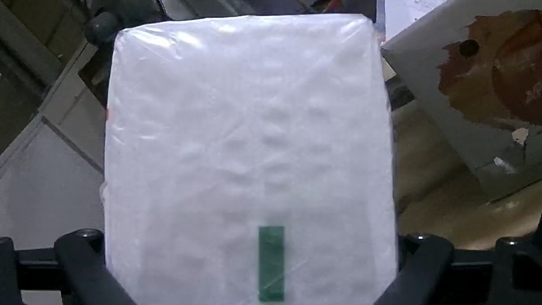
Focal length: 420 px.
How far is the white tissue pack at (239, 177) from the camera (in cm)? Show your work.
True size ≈ 6.5 cm
Endpoints: (105, 180), (392, 174)
Apparent size = √((392 − 105)² + (180 − 174)²) = 287 px
Distance from the camera = focal length × true size / apparent size = 420 × 6.5 / 287 = 9.5 cm
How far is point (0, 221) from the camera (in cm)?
233.3
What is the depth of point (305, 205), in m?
0.088
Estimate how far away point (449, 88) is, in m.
0.305
